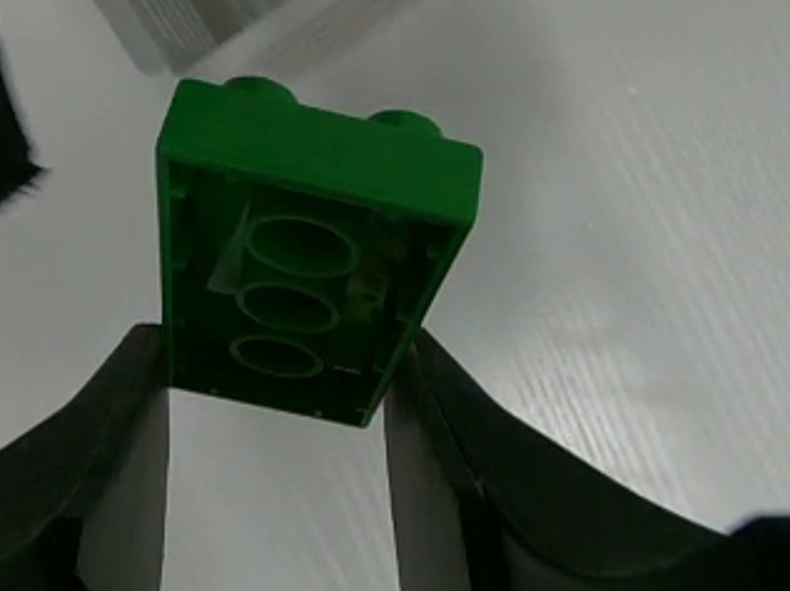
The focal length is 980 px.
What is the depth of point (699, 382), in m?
0.30
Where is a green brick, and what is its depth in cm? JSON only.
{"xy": [312, 223], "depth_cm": 10.2}
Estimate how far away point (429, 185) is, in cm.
9.5
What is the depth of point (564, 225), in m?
0.30
